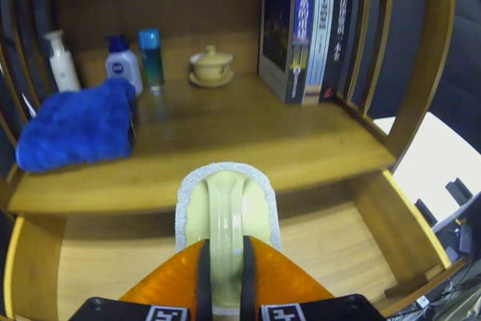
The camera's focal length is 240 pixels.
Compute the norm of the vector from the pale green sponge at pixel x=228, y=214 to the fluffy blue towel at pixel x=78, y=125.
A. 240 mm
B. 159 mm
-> A.
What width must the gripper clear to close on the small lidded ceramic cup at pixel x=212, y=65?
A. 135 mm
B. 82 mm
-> B.
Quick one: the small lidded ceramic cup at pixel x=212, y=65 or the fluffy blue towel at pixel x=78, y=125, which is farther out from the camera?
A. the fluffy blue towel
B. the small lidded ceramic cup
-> B.
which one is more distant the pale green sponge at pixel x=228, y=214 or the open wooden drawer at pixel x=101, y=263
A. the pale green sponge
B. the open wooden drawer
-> B.
